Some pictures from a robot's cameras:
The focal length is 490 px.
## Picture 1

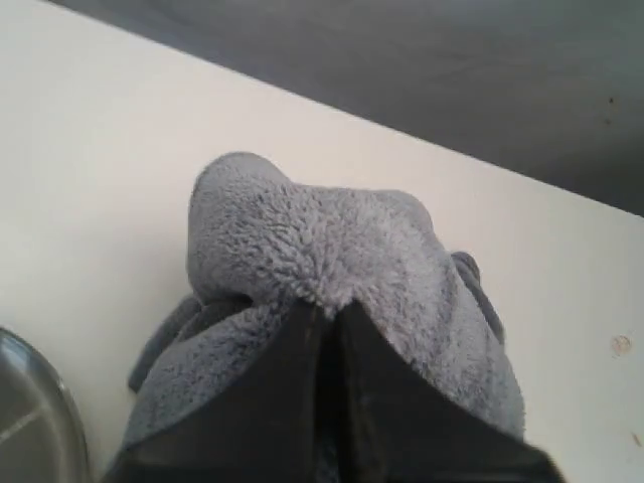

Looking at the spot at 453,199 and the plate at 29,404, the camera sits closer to the plate at 29,404.
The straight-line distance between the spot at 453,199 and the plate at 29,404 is 14.9 inches.
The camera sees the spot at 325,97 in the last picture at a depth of 36.5 inches.
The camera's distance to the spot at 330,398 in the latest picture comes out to 4.3 inches.
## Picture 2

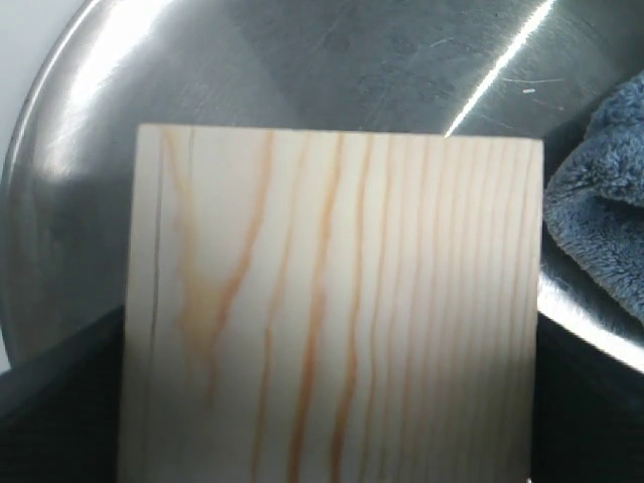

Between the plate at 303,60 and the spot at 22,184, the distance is 4.4 inches.
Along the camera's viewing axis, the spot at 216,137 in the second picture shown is 3.3 inches out.
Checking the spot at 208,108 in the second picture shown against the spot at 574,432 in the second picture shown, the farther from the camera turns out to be the spot at 208,108 in the second picture shown.
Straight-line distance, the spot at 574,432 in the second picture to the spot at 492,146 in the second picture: 1.8 inches.
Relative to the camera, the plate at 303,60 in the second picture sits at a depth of 7.3 inches.
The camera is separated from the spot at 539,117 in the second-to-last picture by 31.0 inches.
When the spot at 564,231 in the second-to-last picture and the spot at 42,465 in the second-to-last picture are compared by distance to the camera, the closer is the spot at 42,465 in the second-to-last picture.
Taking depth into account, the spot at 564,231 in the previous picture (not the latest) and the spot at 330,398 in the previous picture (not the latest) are 16.6 inches apart.
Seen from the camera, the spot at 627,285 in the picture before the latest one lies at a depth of 17.4 inches.
